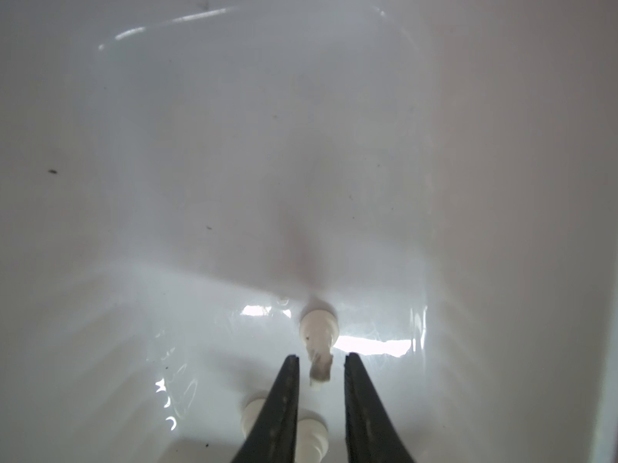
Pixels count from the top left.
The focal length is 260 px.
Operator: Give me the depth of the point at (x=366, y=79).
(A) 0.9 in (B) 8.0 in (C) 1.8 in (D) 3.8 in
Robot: D
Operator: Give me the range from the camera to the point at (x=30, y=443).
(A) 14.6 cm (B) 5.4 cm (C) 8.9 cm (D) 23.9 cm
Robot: C
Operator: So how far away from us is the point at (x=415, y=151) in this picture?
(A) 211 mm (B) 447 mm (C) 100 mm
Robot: C
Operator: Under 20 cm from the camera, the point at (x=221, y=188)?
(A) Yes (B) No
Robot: A
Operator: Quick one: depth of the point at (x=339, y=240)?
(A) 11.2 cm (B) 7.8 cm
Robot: A
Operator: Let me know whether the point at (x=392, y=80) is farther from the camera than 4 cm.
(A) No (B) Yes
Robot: B
